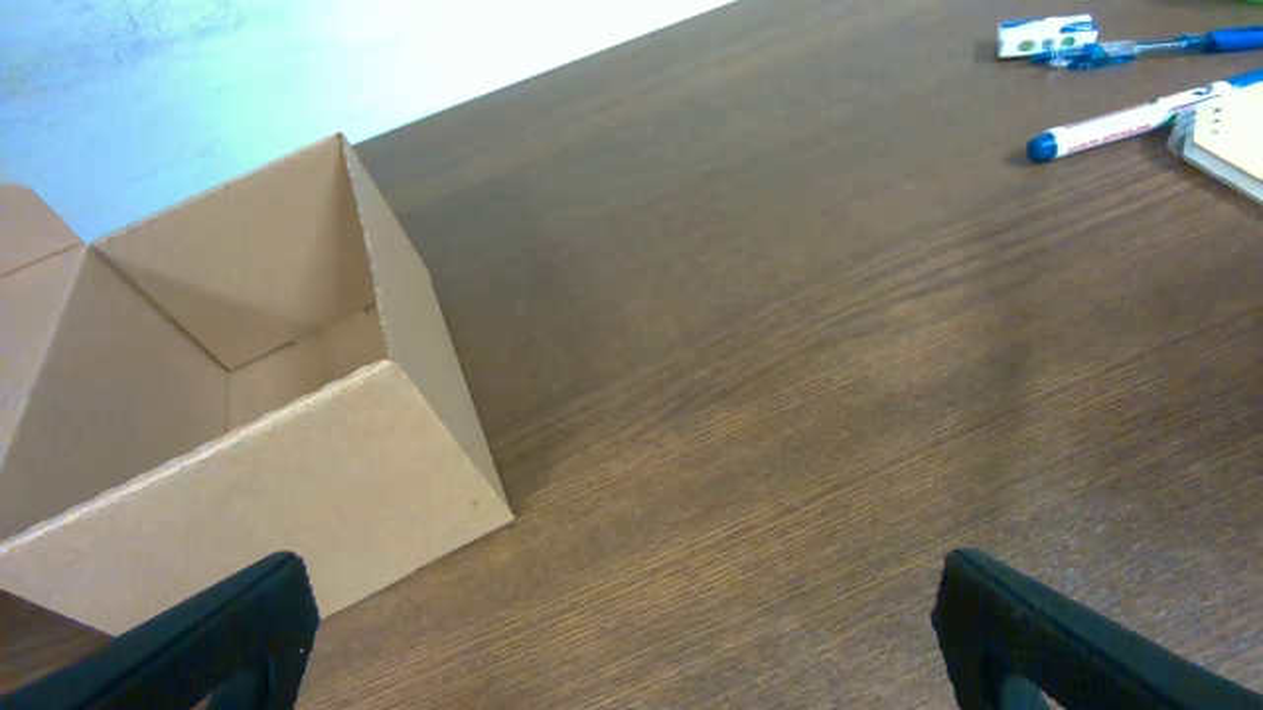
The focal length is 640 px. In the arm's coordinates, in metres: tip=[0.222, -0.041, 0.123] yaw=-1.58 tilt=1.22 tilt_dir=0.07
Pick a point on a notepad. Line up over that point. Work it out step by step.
Notepad: at (1216, 137)
Where the gripper would land: below the image
Offset right in the image ≈ 0.265 m
Offset up in the image ≈ 0.248 m
Image right, in the arm's axes = (cos(yaw), sin(yaw)) = (cos(-1.58), sin(-1.58)) = (-0.009, -1.000)
Image up, in the arm's axes = (-sin(yaw), cos(yaw)) = (1.000, -0.009)
Move = offset right × image right + offset up × image up = 0.265 × (-0.009, -1.000) + 0.248 × (1.000, -0.009) = (0.246, -0.267) m
Goal = tip + move = (0.222, -0.041) + (0.246, -0.267) = (0.468, -0.308) m
Length of the move = √(0.246² + (-0.267)²) = 0.363 m
Lined up already (within 0.02 m)? 0.363 ≥ 0.02, so no
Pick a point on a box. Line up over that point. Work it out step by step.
Box: at (344, 456)
Where the gripper would land: below the image
Offset right in the image ≈ -0.108 m
Offset up in the image ≈ 0.078 m
Image right, in the arm's axes = (cos(yaw), sin(yaw)) = (cos(-1.58), sin(-1.58)) = (-0.009, -1.000)
Image up, in the arm's axes = (-sin(yaw), cos(yaw)) = (1.000, -0.009)
Move = offset right × image right + offset up × image up = -0.108 × (-0.009, -1.000) + 0.078 × (1.000, -0.009) = (0.079, 0.107) m
Goal = tip + move = (0.222, -0.041) + (0.079, 0.107) = (0.301, 0.066) m
Length of the move = √(0.079² + 0.107²) = 0.133 m
Lined up already (within 0.02 m)? 0.133 ≥ 0.02, so no
